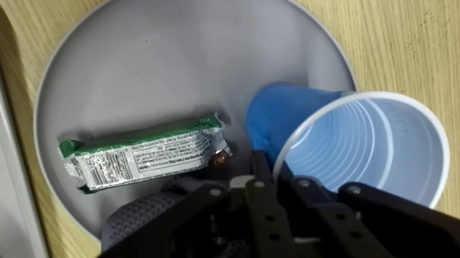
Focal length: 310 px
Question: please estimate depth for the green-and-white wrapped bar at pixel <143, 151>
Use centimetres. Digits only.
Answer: 24.0

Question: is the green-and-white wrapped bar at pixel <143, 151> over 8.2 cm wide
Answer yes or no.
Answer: no

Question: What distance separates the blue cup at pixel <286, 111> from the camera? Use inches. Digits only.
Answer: 6.7

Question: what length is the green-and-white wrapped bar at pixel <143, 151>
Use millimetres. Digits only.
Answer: 132

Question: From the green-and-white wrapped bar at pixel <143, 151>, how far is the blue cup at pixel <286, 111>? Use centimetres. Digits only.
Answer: 12.0

